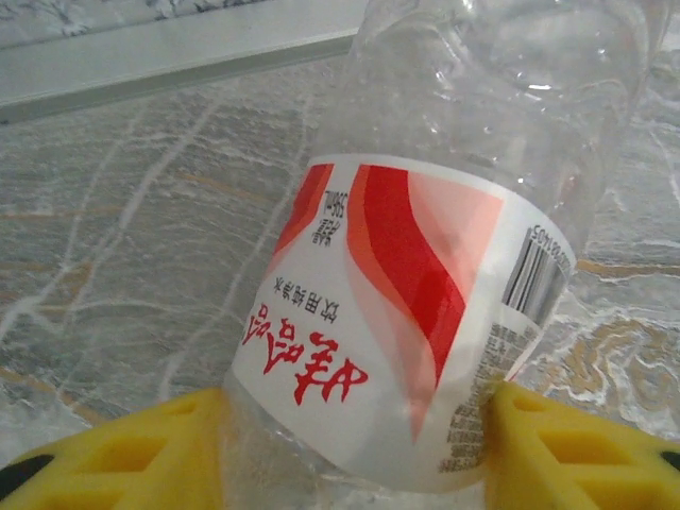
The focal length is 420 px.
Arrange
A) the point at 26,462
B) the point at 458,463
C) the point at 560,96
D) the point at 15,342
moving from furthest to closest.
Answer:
the point at 560,96 > the point at 15,342 > the point at 458,463 > the point at 26,462

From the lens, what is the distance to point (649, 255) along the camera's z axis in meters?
0.142

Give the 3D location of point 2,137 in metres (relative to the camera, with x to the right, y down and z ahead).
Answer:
(-0.109, -0.037, 0.131)

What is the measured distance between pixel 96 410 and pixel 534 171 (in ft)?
0.495

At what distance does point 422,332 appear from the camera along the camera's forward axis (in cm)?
7.9

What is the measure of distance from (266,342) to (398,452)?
0.111 ft

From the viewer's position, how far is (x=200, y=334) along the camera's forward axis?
127 mm

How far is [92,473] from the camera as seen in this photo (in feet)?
0.201

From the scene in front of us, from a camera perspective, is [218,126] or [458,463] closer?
[458,463]

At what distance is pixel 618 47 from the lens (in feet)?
0.498

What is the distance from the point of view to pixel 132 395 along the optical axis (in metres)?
0.123

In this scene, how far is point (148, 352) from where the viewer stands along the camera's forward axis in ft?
0.411

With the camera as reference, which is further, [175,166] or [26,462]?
[175,166]

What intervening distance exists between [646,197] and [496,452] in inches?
4.57

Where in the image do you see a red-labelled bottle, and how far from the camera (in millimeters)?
(404, 319), 79 millimeters

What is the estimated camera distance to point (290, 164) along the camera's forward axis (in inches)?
5.37

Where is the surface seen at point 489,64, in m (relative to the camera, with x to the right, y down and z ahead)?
(0.048, -0.064, 0.137)

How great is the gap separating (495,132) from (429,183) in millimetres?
60
